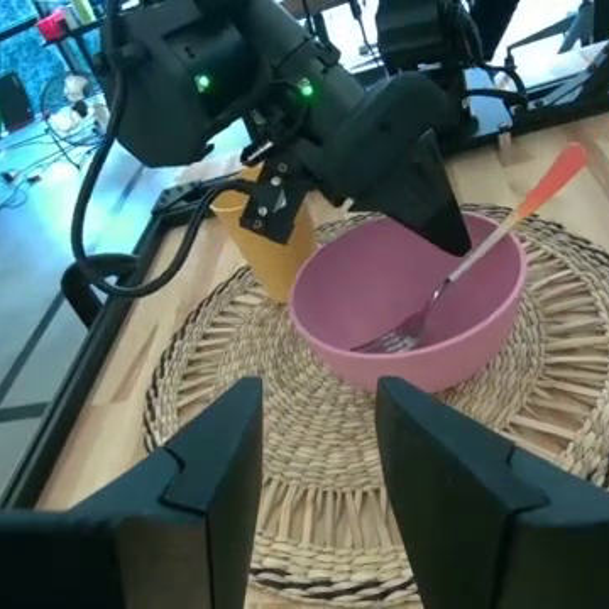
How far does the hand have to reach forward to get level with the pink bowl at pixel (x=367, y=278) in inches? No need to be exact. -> 12 in
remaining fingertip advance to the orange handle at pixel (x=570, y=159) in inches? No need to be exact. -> 10 in
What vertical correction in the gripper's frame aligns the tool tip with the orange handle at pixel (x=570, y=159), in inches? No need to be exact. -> up: 1 in
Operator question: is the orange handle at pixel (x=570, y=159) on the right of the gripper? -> yes
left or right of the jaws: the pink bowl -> right
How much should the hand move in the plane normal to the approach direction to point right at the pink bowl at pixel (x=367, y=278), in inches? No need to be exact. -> right: 2 in, down: 3 in
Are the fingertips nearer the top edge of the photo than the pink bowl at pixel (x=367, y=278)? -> no
